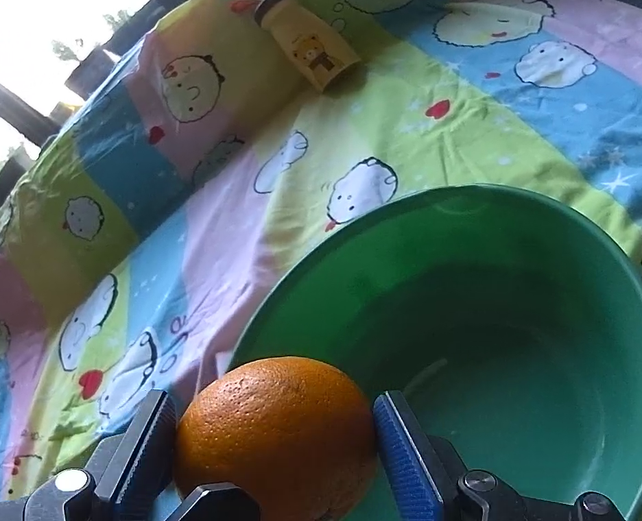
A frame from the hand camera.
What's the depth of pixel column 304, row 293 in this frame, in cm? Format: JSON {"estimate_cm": 23.8}
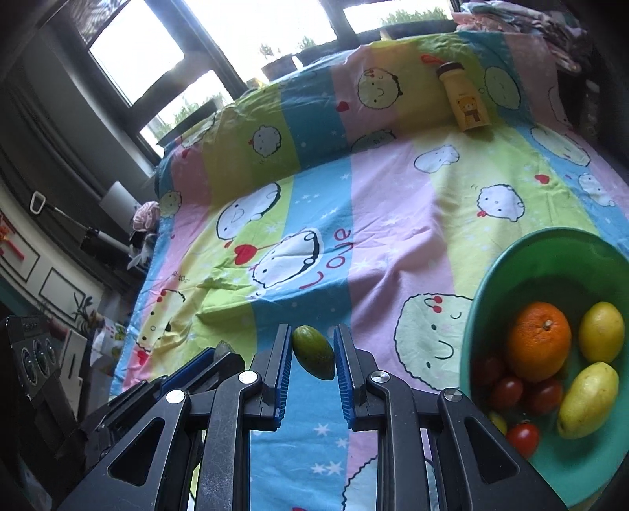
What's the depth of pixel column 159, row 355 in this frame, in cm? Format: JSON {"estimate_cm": 34.1}
